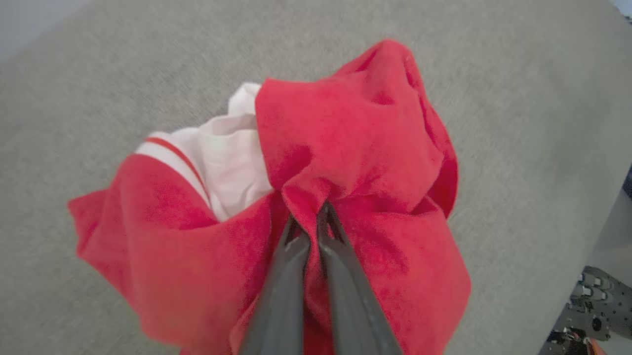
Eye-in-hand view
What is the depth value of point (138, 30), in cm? 18.3 cm
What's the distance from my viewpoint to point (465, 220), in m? 0.177 m
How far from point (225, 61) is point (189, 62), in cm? 2.6 cm
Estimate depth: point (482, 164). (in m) 0.188 m
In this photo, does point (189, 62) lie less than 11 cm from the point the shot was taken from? no
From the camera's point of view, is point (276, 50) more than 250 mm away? no
